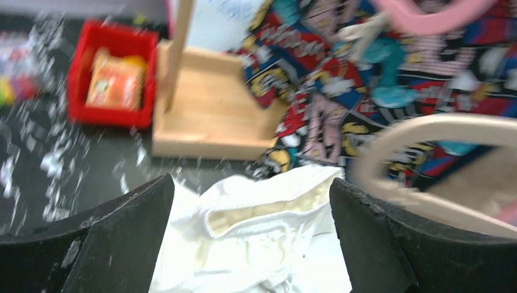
[INFO] the comic-print garment at column 420, row 75 L/R: right
[INFO] the comic-print garment at column 420, row 75 camera depth: 398 millimeters
